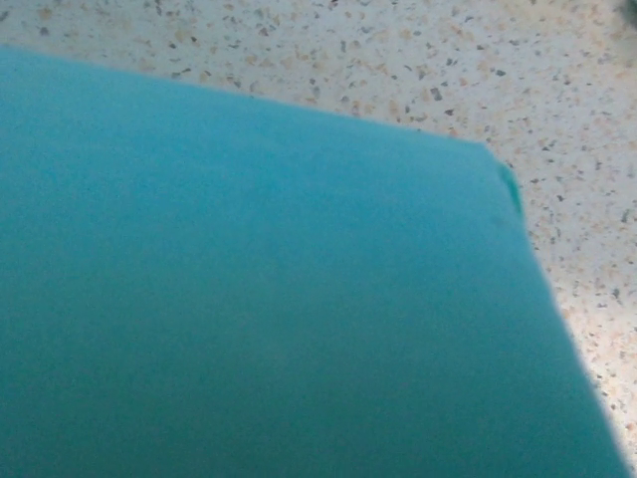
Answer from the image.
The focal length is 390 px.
So how far away from us is the point at x=568, y=39 in this picture? 0.148 m
So how far away from us is the point at x=569, y=181 in this picture? 0.150 m
So how far away from us is the point at x=477, y=85 in this picture? 0.137 m
